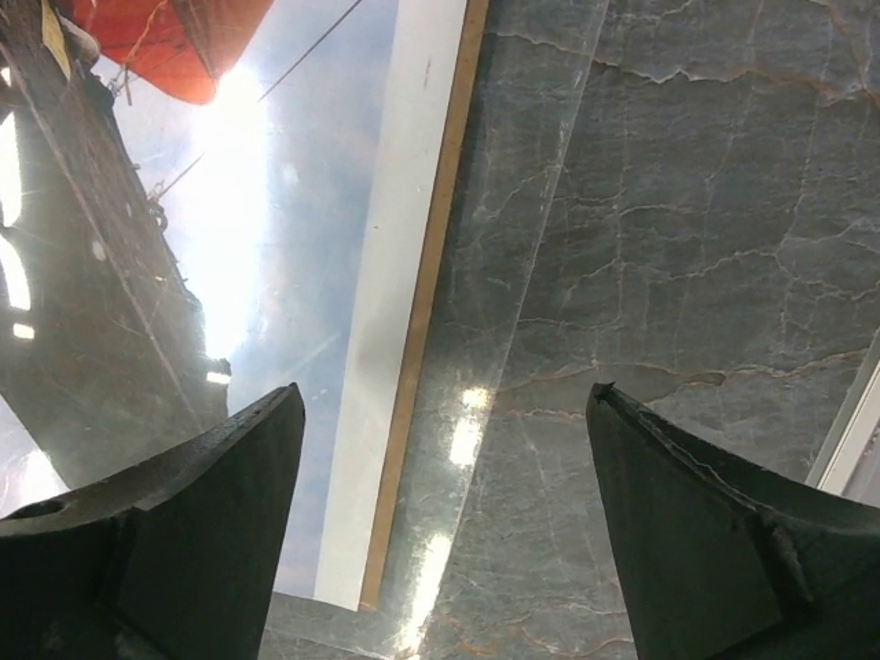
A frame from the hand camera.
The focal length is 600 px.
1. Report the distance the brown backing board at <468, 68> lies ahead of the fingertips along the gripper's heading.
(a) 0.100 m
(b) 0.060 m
(b)
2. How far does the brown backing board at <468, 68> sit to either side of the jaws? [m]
Right: 0.006 m.
